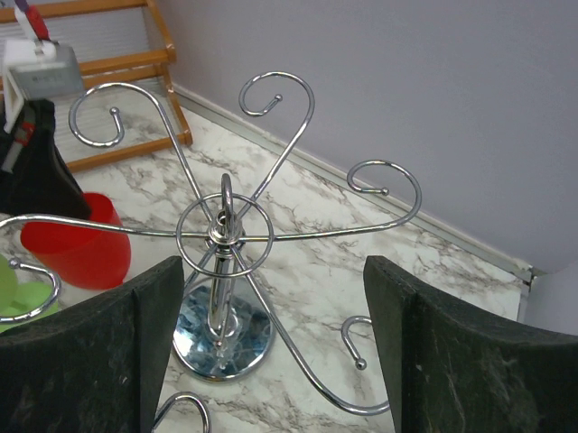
The distance from the surface at [401, 358] to the rack @ [222, 236] is 12.6 centimetres.
From the lens, the surface at [401, 358] is about 10.4 centimetres away.
Along the camera's viewing axis, the rack @ [222, 236] is 20.3 centimetres out.
Between the surface at [359, 373] and the surface at [404, 32], the one that lies farther from the camera is the surface at [359, 373].
The camera sees the surface at [42, 141] at a depth of 29.0 centimetres.
